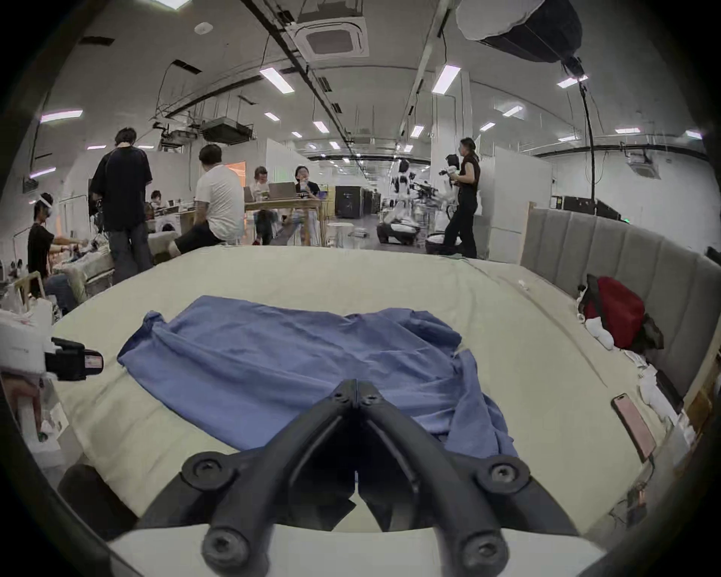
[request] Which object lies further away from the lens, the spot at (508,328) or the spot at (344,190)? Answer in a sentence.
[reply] The spot at (344,190) is deeper.
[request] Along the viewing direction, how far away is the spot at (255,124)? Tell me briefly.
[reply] Maybe 5387 mm.
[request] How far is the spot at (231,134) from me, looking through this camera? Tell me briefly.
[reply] Roughly 4734 mm.
